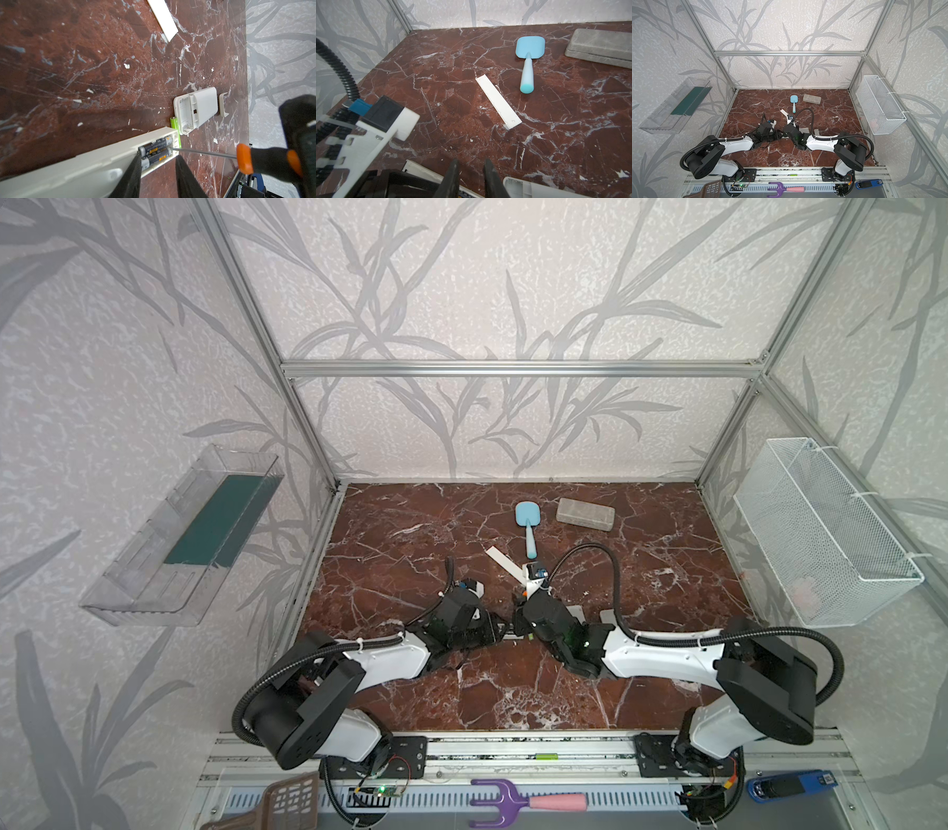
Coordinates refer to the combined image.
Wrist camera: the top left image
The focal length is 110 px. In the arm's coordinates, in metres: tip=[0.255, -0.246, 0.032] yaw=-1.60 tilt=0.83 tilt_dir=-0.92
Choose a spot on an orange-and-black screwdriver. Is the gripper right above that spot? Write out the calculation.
Orange-and-black screwdriver: pixel (244, 161)
Where the gripper would land: (148, 157)
Offset right in the image ≈ 0.034 m
Offset up in the image ≈ 0.010 m, ignoring height (the point only appears below the landing spot because of the viewpoint)
Image right, in the arm's axes = (cos(yaw), sin(yaw)) = (cos(-1.60), sin(-1.60)) = (-0.029, -1.000)
Image up, in the arm's axes = (-sin(yaw), cos(yaw)) = (1.000, -0.029)
Move = offset right × image right + offset up × image up = 0.034 × (-0.029, -1.000) + 0.010 × (1.000, -0.029) = (0.009, -0.034) m
Target = tip + move = (0.255, -0.246) + (0.009, -0.034) = (0.264, -0.280) m
Length of the move = √(0.009² + (-0.034)²) = 0.035 m
Lined up (within 0.02 m)? 0.035 ≥ 0.02, so no
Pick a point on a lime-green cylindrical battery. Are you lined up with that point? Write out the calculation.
Lime-green cylindrical battery: pixel (174, 122)
Where the gripper would land: (148, 157)
Offset right in the image ≈ 0.057 m
Offset up in the image ≈ 0.021 m
Image right, in the arm's axes = (cos(yaw), sin(yaw)) = (cos(-1.60), sin(-1.60)) = (-0.029, -1.000)
Image up, in the arm's axes = (-sin(yaw), cos(yaw)) = (1.000, -0.029)
Move = offset right × image right + offset up × image up = 0.057 × (-0.029, -1.000) + 0.021 × (1.000, -0.029) = (0.019, -0.058) m
Target = tip + move = (0.255, -0.246) + (0.019, -0.058) = (0.274, -0.304) m
Length of the move = √(0.019² + (-0.058)²) = 0.061 m
Lined up (within 0.02 m)? 0.061 ≥ 0.02, so no
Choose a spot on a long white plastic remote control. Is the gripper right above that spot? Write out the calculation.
Long white plastic remote control: pixel (85, 168)
Where the gripper would land: (148, 157)
Offset right in the image ≈ -0.049 m
Offset up in the image ≈ 0.008 m, ignoring height (the point only appears below the landing spot because of the viewpoint)
Image right, in the arm's axes = (cos(yaw), sin(yaw)) = (cos(-1.60), sin(-1.60)) = (-0.029, -1.000)
Image up, in the arm's axes = (-sin(yaw), cos(yaw)) = (1.000, -0.029)
Move = offset right × image right + offset up × image up = -0.049 × (-0.029, -1.000) + 0.008 × (1.000, -0.029) = (0.009, 0.049) m
Target = tip + move = (0.255, -0.246) + (0.009, 0.049) = (0.264, -0.197) m
Length of the move = √(0.009² + 0.049²) = 0.050 m
Lined up (within 0.02 m)? 0.050 ≥ 0.02, so no
